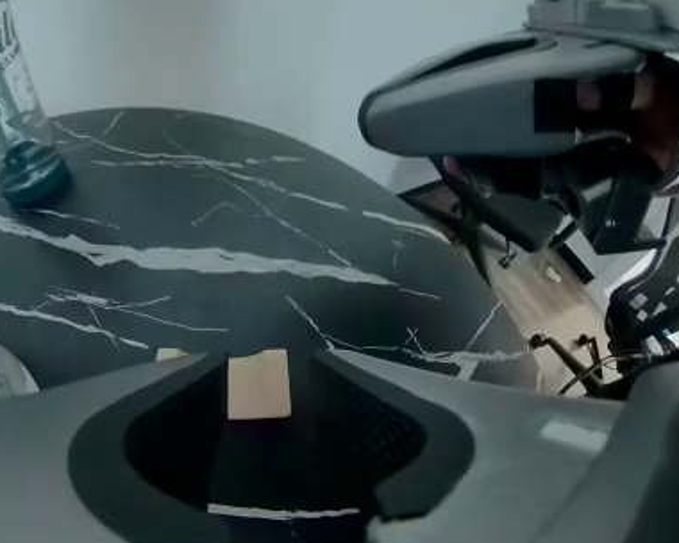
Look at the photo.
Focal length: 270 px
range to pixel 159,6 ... 22.4 centimetres
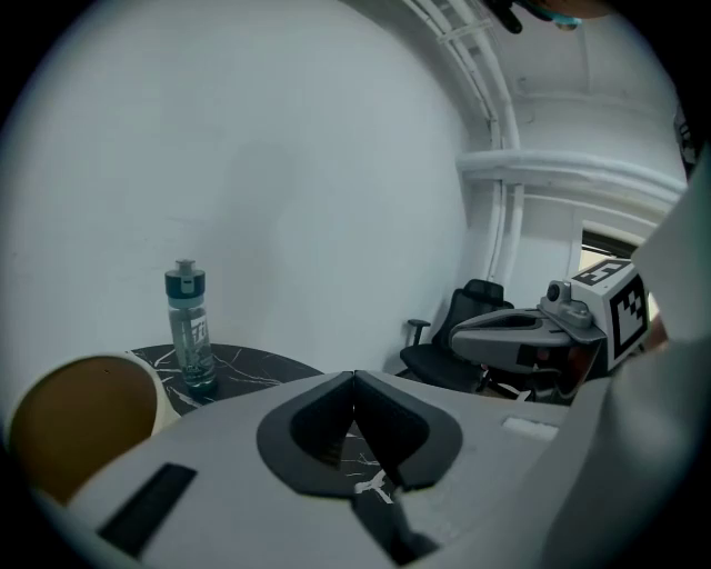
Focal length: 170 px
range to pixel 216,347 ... 37.8 centimetres
